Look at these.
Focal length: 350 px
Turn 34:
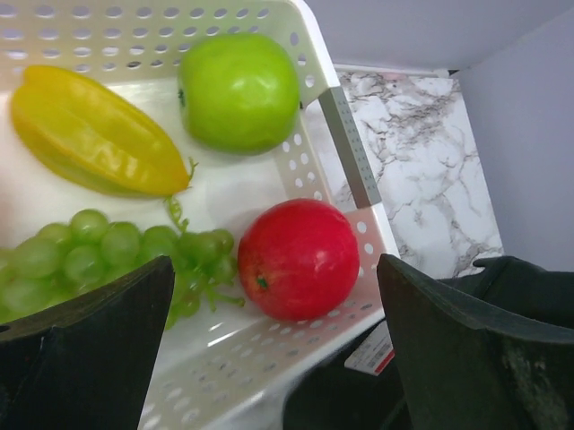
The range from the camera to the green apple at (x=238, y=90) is 20 cm.
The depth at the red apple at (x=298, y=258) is 20 cm.
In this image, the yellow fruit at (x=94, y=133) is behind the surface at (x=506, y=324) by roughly 10 cm.
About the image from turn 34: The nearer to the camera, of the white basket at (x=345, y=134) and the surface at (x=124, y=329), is the surface at (x=124, y=329).
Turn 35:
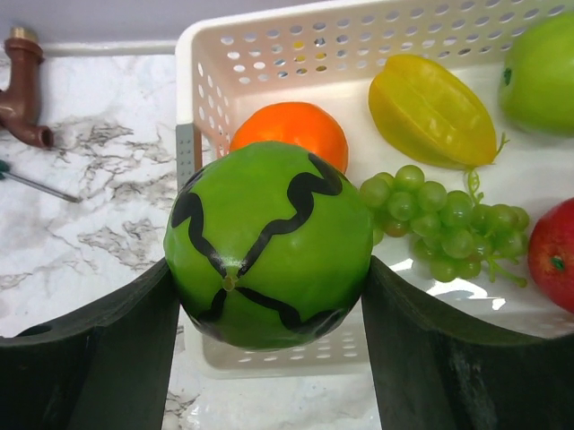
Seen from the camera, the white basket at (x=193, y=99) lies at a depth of 21 cm.
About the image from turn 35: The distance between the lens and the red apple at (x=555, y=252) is 20 cm.
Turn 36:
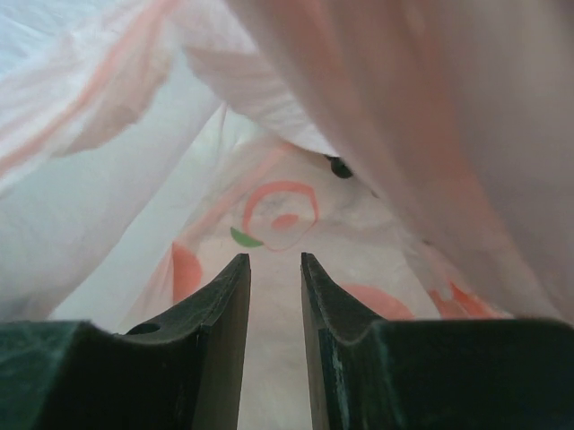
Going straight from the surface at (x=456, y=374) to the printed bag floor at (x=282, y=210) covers 25 cm.
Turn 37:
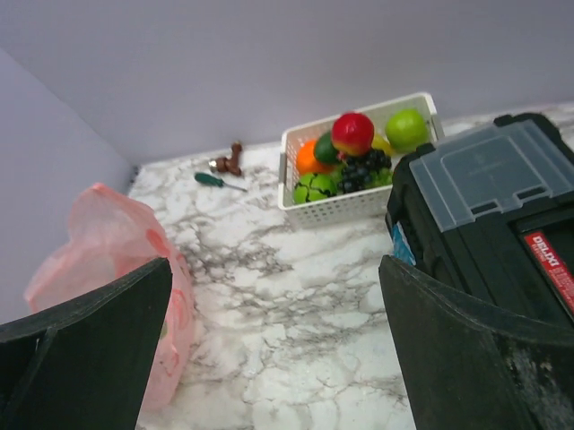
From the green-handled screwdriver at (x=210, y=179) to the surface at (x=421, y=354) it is 80 cm.
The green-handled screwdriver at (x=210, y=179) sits 85 cm from the camera.
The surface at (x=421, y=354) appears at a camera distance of 10 cm.
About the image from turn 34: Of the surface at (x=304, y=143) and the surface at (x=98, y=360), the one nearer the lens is the surface at (x=98, y=360).
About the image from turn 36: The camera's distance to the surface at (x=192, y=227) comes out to 31 cm.
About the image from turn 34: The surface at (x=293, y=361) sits 18 cm from the camera.
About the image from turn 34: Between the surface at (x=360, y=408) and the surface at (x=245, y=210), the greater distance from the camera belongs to the surface at (x=245, y=210).
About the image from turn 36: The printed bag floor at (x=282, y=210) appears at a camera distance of 28 cm.
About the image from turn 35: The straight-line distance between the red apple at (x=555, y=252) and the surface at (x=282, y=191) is 19 cm.
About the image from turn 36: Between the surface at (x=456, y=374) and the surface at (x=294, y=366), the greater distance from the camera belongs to the surface at (x=294, y=366).
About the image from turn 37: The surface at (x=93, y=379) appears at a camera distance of 9 cm.
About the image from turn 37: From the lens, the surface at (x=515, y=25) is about 55 cm away.
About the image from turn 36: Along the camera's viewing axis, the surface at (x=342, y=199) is 27 cm out.
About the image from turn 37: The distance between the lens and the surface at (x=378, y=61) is 64 cm.
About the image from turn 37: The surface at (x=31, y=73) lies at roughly 83 cm from the camera.
